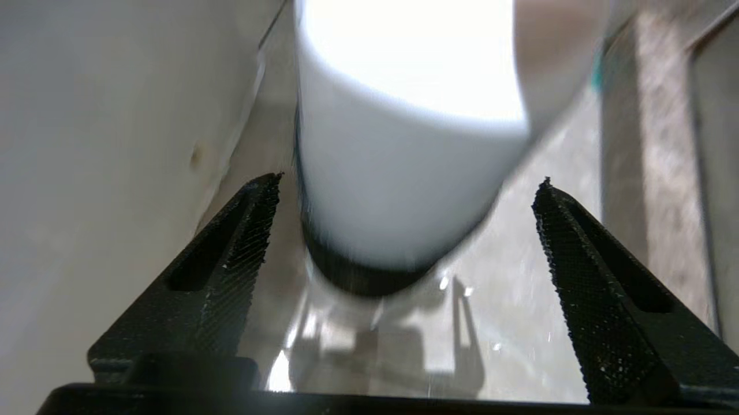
Is the spot at pixel column 476, row 365 at a shallower depth than the spot at pixel column 682, row 78? Return a boolean.

True

From the spot at pixel column 682, row 78, how far is the spot at pixel column 695, row 31? Roughly is fine.

About 2 inches

Say how far the spot at pixel column 279, row 222 is from the spot at pixel column 476, row 365. Roughly is fine.

About 7 inches

checking depth order, the spot at pixel column 279, row 222 or the spot at pixel column 131, row 194 nearer the camera?

The spot at pixel column 131, row 194

Is the spot at pixel column 695, row 31 out past 8.7 inches from the camera? Return a boolean.

True

Checking: how far is the spot at pixel column 29, row 162 from my camera right now? Roughly is fine.

About 6 inches

Has the spot at pixel column 182, row 115 got more than 5.1 inches of space between it and the camera? Return a boolean.

True

What's the spatial distance between the spot at pixel column 29, row 162 and the spot at pixel column 182, row 115? Roughly is fine.

About 4 inches

